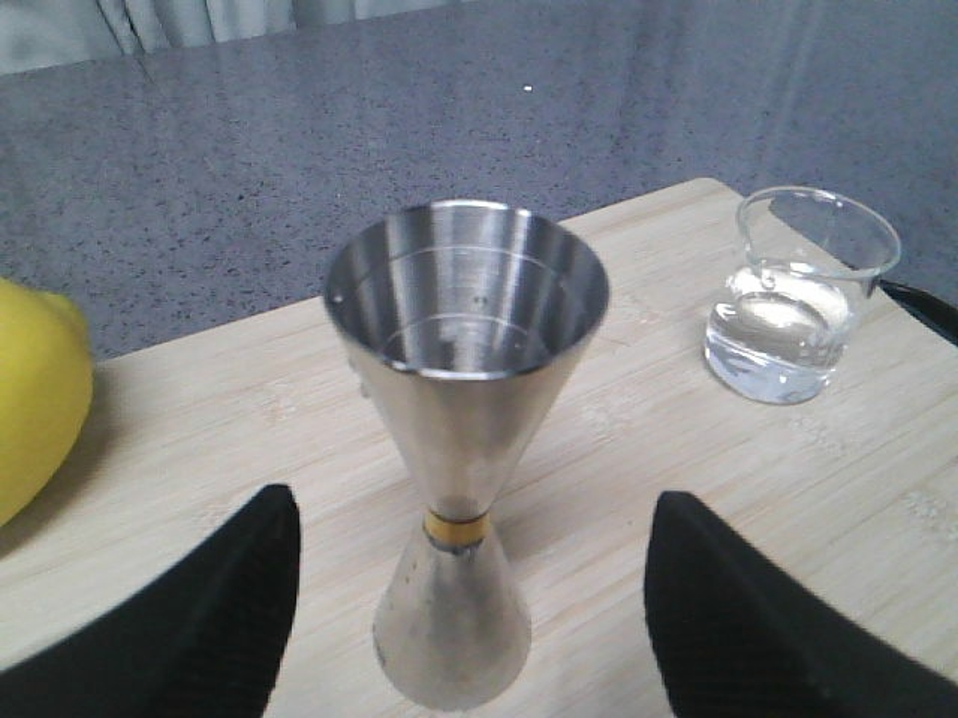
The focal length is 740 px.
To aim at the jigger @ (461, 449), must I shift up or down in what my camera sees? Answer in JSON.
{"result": "up"}
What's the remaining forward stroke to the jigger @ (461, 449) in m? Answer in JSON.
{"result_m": 0.006}
